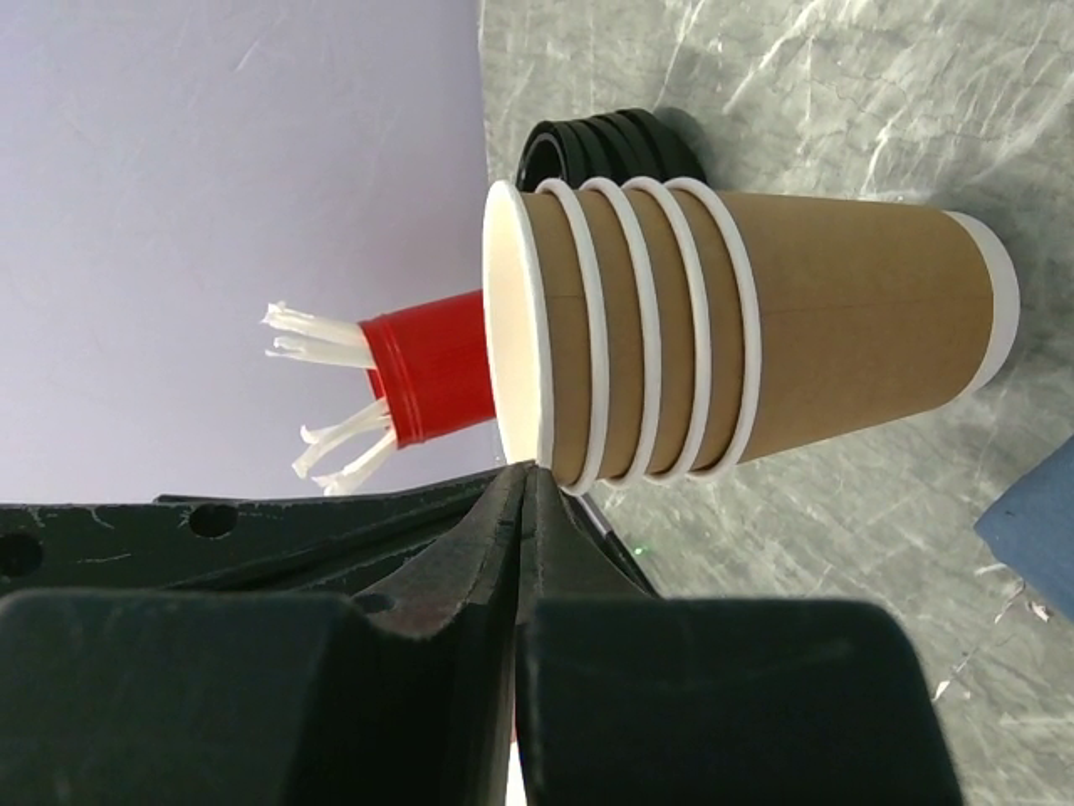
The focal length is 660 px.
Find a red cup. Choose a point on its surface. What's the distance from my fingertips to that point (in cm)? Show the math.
Where the fingertips would meet: at (526, 481), depth ≈ 14.9 cm
Red cup: at (433, 382), depth ≈ 48.5 cm
Forward = object depth − fingertip depth = 48.5 − 14.9 = 33.6 cm
Right of the fingertips ≈ -8.0 cm
Down from the fingertips ≈ -3.1 cm
Total distance = √(forward² + right² + down²) = √(33.6² + (-8.0)² + (-3.1)²) = 34.7 cm
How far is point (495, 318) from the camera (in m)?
0.222
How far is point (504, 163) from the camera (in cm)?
55.1
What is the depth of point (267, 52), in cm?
50.1
